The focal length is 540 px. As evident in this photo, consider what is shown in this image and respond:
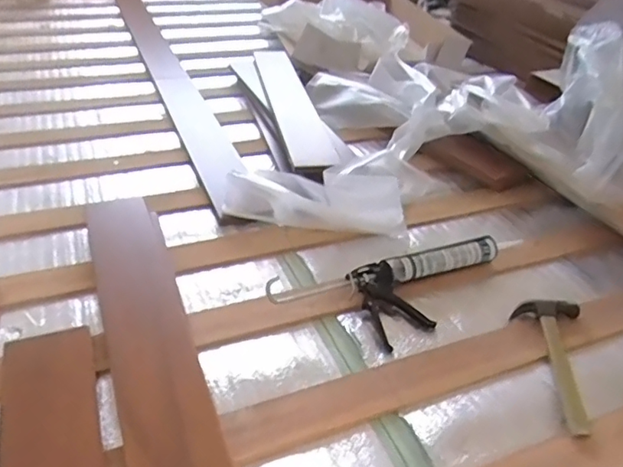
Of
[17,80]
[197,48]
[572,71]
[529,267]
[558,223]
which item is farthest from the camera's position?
[197,48]

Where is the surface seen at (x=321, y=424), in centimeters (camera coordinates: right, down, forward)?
(1.4, 28.9, 81.4)

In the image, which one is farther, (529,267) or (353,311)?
(529,267)

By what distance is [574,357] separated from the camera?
3.138 feet

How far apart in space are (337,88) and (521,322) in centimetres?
109.0

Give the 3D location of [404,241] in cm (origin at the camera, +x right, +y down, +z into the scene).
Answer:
(20.9, 1.8, 120.9)

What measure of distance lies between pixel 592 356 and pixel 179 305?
2.453 ft

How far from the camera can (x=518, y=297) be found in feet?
3.638

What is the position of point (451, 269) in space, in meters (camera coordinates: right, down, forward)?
(0.287, 0.074, 1.103)

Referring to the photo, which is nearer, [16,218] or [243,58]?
[16,218]

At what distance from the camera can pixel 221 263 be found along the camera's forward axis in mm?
1148

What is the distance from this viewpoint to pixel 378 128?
171.8 centimetres

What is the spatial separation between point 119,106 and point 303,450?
1406 mm

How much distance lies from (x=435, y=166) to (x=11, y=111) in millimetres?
1366

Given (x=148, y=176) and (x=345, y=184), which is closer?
(x=345, y=184)

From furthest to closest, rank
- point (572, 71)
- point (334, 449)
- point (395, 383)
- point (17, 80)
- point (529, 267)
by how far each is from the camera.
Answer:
point (17, 80)
point (572, 71)
point (529, 267)
point (395, 383)
point (334, 449)

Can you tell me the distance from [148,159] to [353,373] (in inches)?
36.14

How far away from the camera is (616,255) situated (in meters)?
1.220

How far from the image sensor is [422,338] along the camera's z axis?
3.178 feet

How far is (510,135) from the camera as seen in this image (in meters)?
1.472

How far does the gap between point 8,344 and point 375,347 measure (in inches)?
23.91

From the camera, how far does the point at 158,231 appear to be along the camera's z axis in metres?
1.151

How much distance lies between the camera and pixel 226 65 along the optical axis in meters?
2.093
